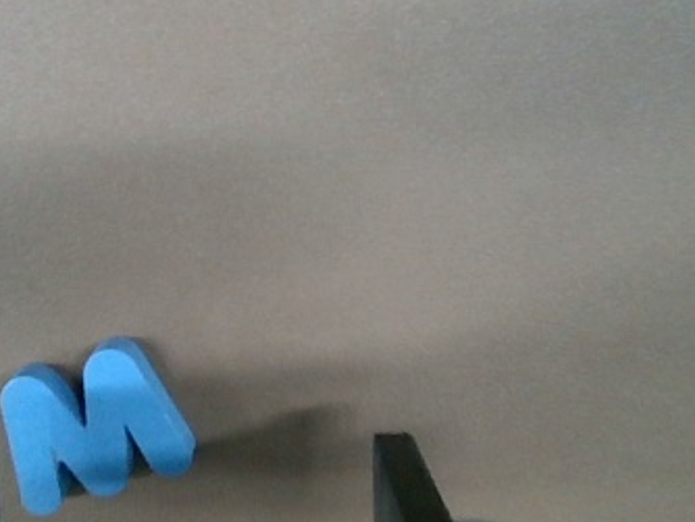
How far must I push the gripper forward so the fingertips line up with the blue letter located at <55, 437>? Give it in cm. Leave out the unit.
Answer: 0.6
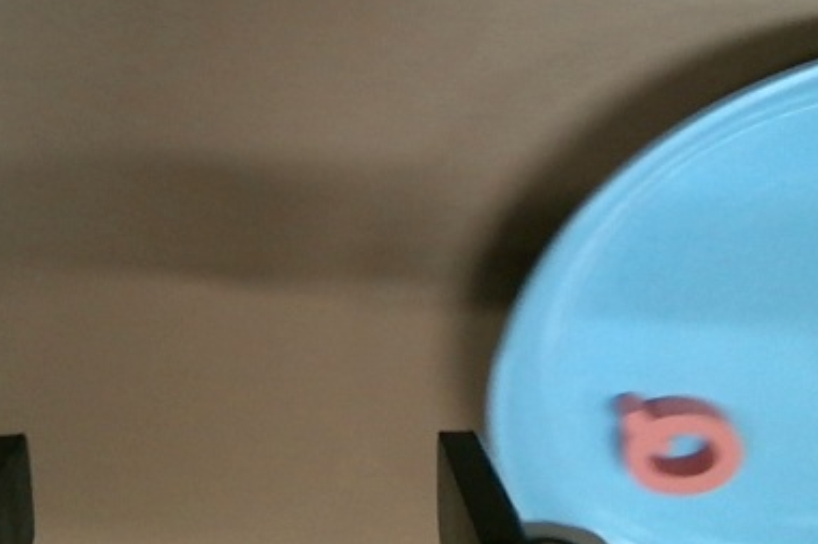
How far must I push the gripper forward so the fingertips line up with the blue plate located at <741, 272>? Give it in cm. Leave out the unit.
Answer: 5.5
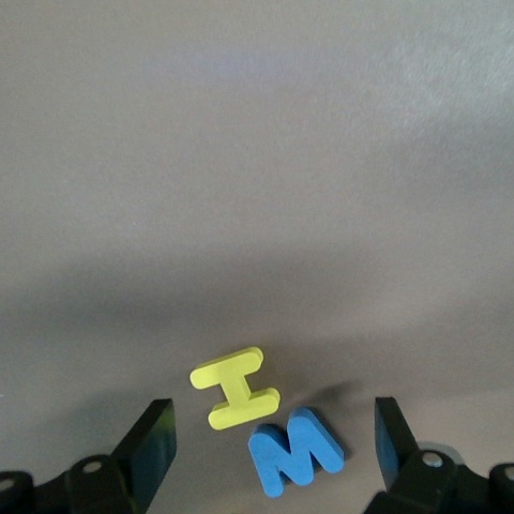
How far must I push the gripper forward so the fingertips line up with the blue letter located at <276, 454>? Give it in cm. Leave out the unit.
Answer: 1.3
